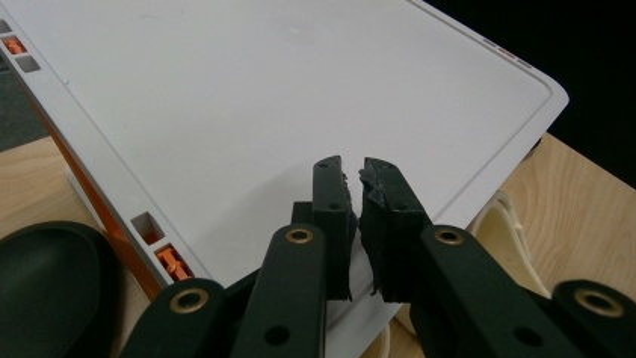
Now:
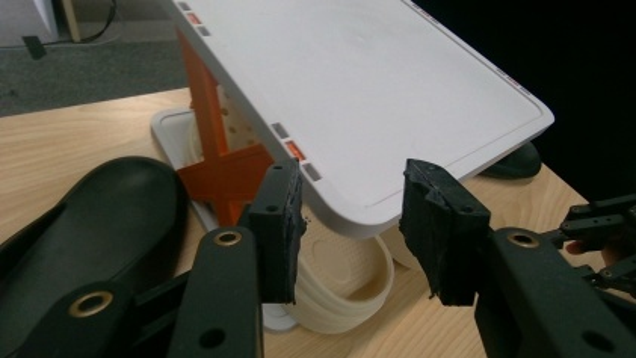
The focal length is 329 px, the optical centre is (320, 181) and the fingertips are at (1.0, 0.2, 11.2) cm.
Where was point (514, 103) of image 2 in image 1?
[515, 83]
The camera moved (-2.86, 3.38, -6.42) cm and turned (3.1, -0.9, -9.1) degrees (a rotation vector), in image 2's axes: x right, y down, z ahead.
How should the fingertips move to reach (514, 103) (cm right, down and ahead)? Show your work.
Match in image 1: (515, 83)
Lens distortion: small
Without the rotation = (515, 83) rotated by (-3.1, 0.9, 9.1) degrees = (531, 133)
Disparity in y = 133 − 103 = 30 px
Pixels from centre = 133 − 181 = -48 px
Depth = (focal length × move down − pixels from centre × move ahead) ÷ disparity = (329 × 3.38 − (-48) × (-6.42)) ÷ 30 = (1112.02 − 308.16) ÷ 30 = 803.86 ÷ 30 = 26.8 cm
Right of the camera ≈ 16.0 cm
Down from the camera ≈ -6.4 cm
Offset = (right, down, depth) − fingertips = (16.0, -6.4, 26.8) − (1.0, 0.2, 11.2) = (15.0, -6.6, 15.6) cm
Would closing now pinch that exact spot? no
